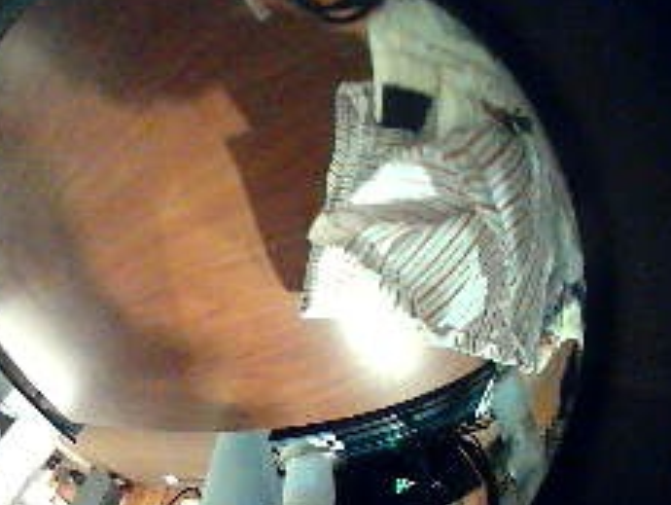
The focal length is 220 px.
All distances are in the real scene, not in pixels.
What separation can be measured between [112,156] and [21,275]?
22.1cm

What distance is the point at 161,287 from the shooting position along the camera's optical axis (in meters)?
0.136

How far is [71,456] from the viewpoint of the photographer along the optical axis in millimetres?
882

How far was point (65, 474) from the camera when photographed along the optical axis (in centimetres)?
47.6

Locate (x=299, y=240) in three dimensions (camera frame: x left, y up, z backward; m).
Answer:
(0.024, 0.008, -0.158)

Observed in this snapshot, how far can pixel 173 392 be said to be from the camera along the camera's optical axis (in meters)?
0.172

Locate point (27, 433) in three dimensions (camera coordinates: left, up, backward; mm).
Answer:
(5836, -3990, -122)

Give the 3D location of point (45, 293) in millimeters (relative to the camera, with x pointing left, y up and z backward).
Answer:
(304, -28, -87)

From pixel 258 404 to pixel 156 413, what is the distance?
0.538 feet

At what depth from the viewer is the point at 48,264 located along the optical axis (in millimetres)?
86

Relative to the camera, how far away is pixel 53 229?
85 mm

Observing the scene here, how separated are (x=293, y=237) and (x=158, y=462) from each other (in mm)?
3329

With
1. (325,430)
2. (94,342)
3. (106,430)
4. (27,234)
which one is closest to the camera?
(27,234)

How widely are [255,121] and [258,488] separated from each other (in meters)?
1.156

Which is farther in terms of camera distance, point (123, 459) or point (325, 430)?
point (123, 459)

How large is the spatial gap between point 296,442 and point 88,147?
501 mm

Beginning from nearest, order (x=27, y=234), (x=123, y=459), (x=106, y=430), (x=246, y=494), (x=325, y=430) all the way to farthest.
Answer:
(x=27, y=234), (x=325, y=430), (x=246, y=494), (x=106, y=430), (x=123, y=459)

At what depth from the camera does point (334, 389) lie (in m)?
0.215

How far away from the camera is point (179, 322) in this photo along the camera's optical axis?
0.489ft

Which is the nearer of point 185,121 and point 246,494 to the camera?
point 185,121

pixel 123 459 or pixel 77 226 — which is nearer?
pixel 77 226

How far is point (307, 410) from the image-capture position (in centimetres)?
21.9

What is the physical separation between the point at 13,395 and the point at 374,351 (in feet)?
4.021
